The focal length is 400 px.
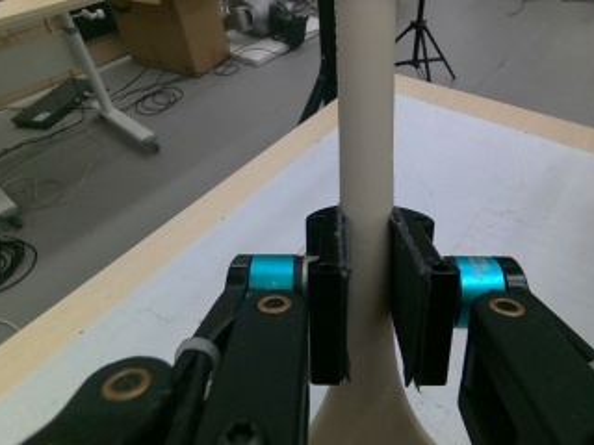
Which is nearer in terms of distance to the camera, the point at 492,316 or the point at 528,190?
the point at 492,316

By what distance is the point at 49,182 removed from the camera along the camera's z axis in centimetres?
167.9

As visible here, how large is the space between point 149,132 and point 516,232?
5.295 ft

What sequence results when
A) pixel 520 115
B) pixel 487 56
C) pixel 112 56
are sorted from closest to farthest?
pixel 520 115, pixel 487 56, pixel 112 56

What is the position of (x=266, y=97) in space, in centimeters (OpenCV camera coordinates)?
(-14.8, -62.4, 202.4)

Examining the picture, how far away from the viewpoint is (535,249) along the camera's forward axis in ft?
1.452

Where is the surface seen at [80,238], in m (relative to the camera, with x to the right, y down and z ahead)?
(-0.741, 0.054, 1.441)

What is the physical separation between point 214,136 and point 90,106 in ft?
2.445

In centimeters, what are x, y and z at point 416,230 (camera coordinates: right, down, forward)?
(2.8, 0.2, 9.1)

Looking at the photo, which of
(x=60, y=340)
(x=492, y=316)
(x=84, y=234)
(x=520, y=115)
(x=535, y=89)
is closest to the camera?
(x=492, y=316)

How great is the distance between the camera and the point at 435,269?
7.6cm

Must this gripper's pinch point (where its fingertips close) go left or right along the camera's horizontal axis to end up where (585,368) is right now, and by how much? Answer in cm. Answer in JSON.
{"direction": "right", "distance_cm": 2.2}

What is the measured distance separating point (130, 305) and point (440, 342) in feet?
1.395

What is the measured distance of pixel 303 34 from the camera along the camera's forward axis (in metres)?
2.311

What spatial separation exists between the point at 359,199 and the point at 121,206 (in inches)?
62.46

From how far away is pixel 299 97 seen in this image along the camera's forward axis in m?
1.987

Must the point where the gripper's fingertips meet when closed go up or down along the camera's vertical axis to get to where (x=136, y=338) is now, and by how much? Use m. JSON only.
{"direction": "down", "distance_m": 0.108}

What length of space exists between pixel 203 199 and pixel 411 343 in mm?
510

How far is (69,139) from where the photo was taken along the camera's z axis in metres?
1.892

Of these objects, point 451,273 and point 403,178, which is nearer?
point 451,273

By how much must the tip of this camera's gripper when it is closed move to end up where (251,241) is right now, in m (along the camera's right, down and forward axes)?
(-0.072, 0.016, 0.380)

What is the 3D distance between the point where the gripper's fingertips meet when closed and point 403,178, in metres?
0.461

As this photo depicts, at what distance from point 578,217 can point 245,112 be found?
166.1 centimetres

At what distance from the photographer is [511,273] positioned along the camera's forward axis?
0.076 m

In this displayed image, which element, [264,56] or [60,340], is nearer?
[60,340]

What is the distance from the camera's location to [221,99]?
203.9 centimetres

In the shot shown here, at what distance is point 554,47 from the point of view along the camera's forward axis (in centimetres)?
223.8
